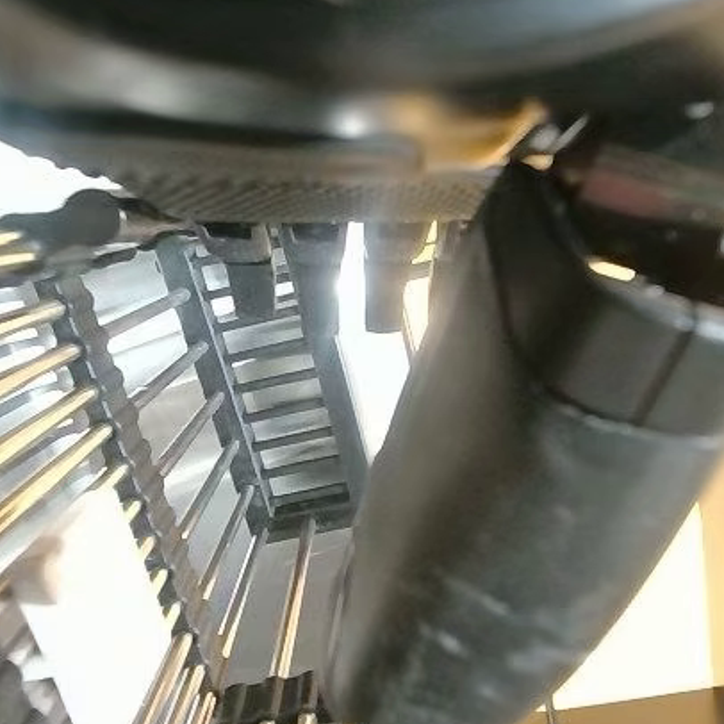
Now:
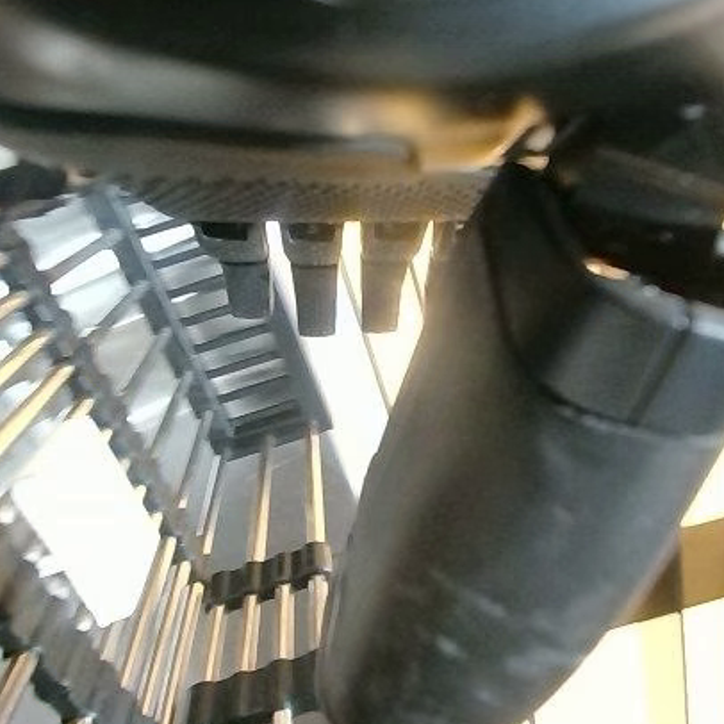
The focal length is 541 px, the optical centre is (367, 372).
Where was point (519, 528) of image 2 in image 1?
on the gripper
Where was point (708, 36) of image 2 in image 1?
on the gripper
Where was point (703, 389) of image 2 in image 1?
on the gripper
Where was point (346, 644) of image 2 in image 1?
on the gripper
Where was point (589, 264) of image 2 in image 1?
on the gripper
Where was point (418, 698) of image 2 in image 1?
on the gripper
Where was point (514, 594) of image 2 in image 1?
on the gripper
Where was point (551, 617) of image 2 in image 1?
on the gripper
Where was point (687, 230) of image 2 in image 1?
on the gripper
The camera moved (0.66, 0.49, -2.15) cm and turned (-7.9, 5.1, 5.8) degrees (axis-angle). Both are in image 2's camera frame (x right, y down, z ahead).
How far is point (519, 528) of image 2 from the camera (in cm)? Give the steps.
Same point in image 1: it moves with the camera, so can't triangulate
Estimated depth ≈ 5.7 cm
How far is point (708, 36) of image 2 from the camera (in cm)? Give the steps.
Same point in image 1: it moves with the camera, so can't triangulate
Estimated depth ≈ 4.4 cm
